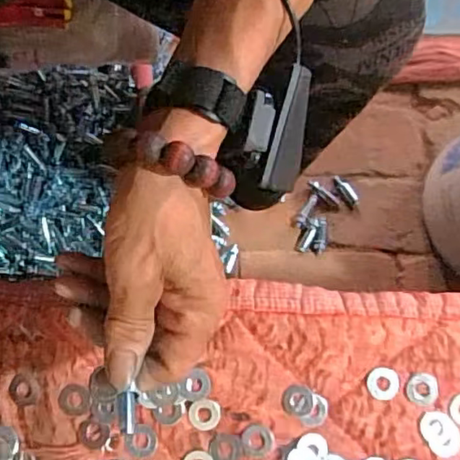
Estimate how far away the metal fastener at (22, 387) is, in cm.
41.0
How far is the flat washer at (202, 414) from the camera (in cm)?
39.8
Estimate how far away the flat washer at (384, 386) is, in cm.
40.6
